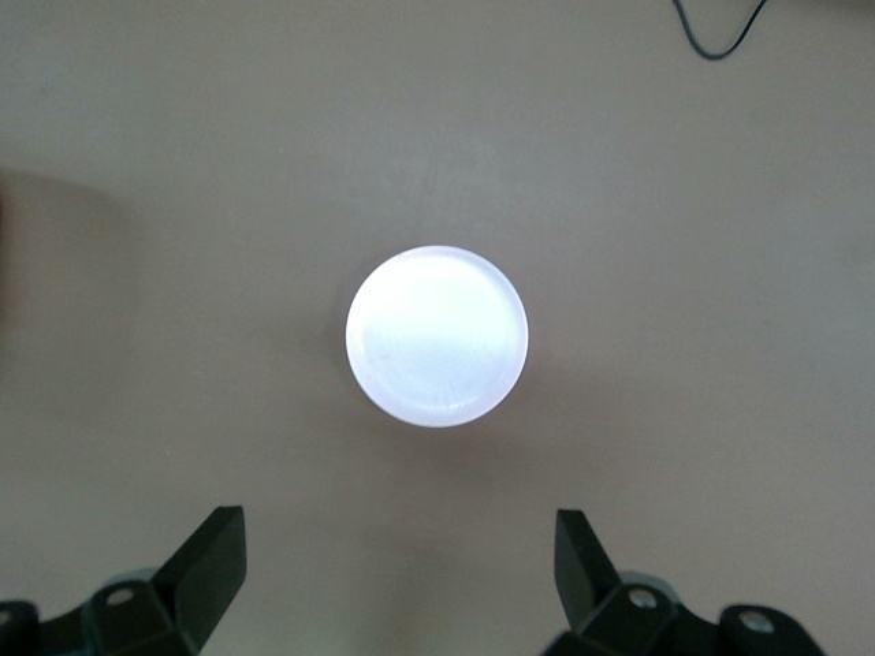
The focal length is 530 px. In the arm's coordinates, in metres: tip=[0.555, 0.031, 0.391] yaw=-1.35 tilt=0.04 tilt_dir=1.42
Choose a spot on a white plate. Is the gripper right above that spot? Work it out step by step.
White plate: at (435, 324)
Going straight down, the gripper lands at: (439, 348)
Offset right in the picture: about -0.004 m
Offset up in the picture: about 0.025 m
Picture right, in the arm's axes = (cos(yaw), sin(yaw)) = (cos(-1.35), sin(-1.35)) = (0.219, -0.976)
Picture up, in the arm's axes = (-sin(yaw), cos(yaw)) = (0.976, 0.219)
Move = offset right * picture right + offset up * picture up = -0.004 * (0.219, -0.976) + 0.025 * (0.976, 0.219) = (0.024, 0.009) m
Target = tip + move = (0.555, 0.031) + (0.024, 0.009) = (0.579, 0.040) m
Distance to move = sqrt(0.024^2 + 0.009^2) = 0.026 m
Lined up (within 0.02 m)? 0.026 >= 0.02, so no
